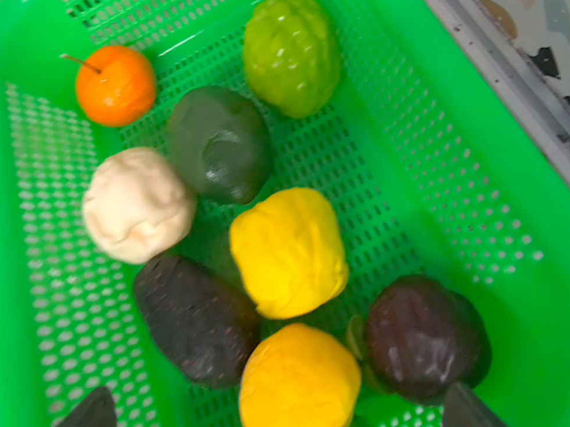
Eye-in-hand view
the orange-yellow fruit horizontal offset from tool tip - Right: 1.0 cm.
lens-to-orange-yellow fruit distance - 18.3 cm.
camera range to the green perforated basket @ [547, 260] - 16.1 cm.
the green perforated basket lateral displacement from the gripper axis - Right: 11.1 cm.
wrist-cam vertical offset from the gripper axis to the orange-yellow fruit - Down: 8.7 cm.
